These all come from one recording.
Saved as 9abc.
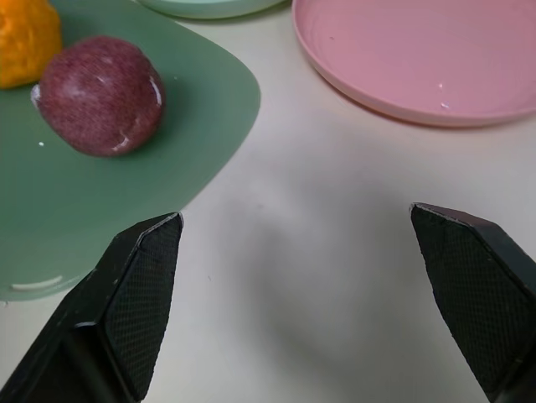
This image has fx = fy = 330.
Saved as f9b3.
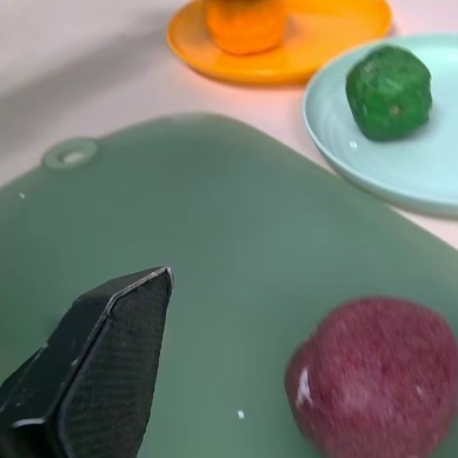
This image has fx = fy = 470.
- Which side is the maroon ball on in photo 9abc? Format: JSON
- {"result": "left"}
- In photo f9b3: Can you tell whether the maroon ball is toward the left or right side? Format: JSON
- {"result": "right"}
